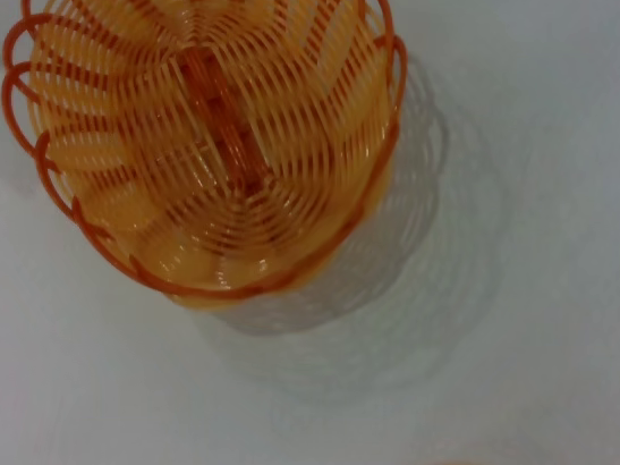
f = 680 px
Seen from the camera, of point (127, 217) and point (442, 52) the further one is point (442, 52).
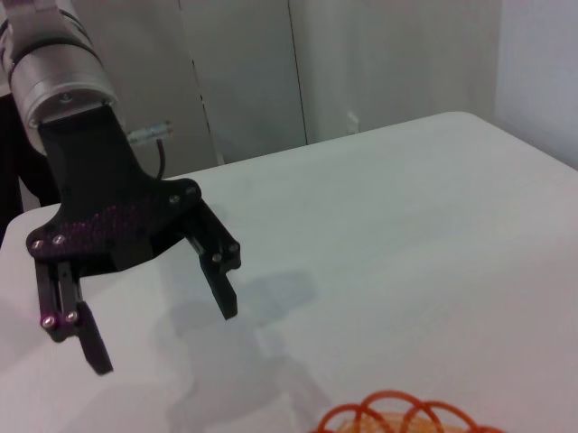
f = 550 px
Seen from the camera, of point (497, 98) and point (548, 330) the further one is point (497, 98).
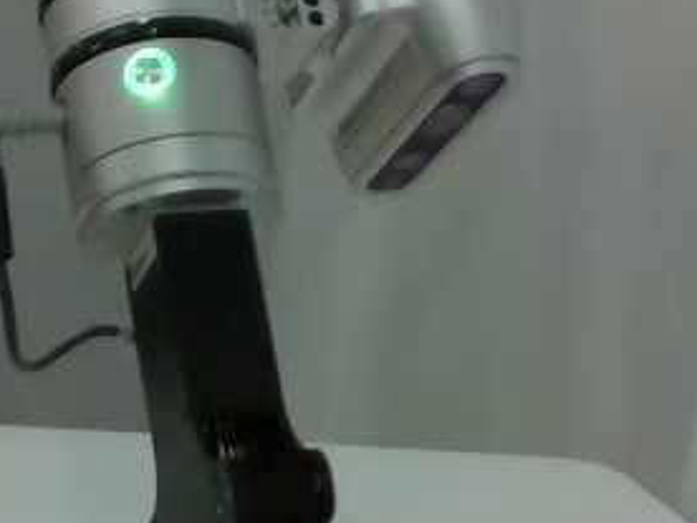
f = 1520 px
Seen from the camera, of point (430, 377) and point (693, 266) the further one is point (430, 377).
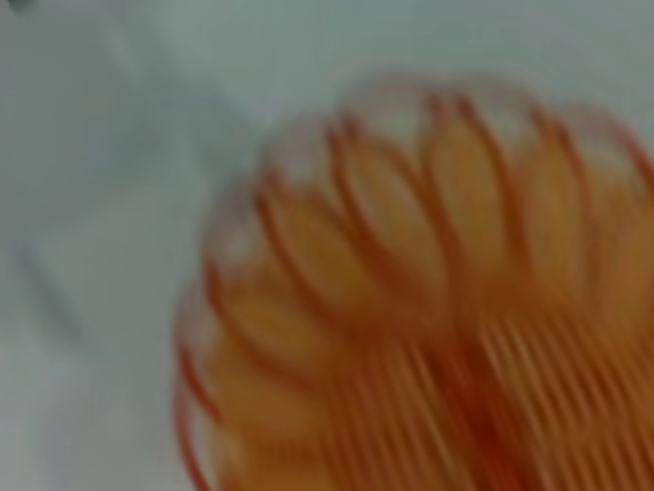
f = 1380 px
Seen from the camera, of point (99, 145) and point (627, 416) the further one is point (99, 145).
